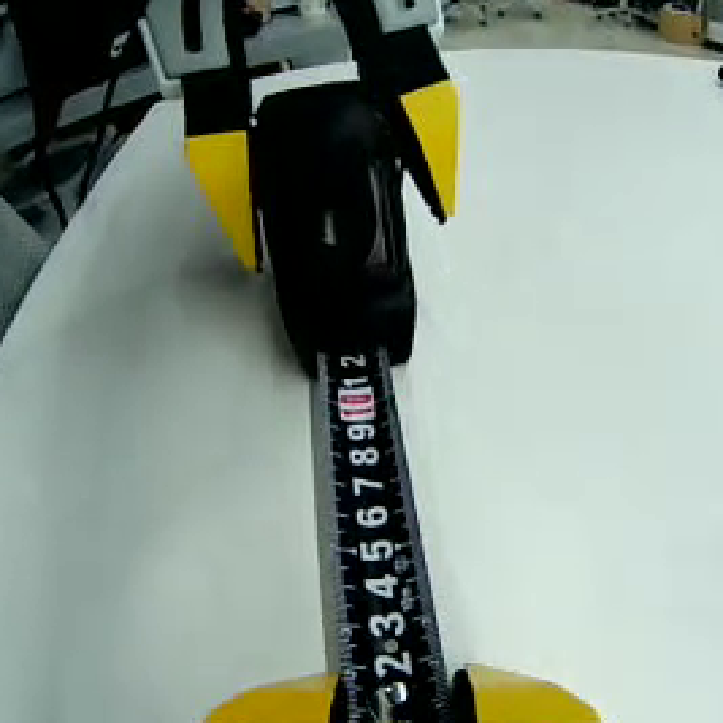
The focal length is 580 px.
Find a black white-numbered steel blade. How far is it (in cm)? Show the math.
Pixel: (372, 545)
Opposite edges: (325, 565), (421, 550)
Span in pixels = √((421 − 325)² + (565 − 550)²) = 97 px
Physical span ≈ 2.4 cm
Distance from the camera = focal length × physical span ÷ span in pixels = 580 × 2.4 ÷ 97 = 14.4 cm
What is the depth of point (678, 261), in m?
0.227
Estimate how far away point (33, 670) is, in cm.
12.8
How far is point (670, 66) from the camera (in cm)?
46.1
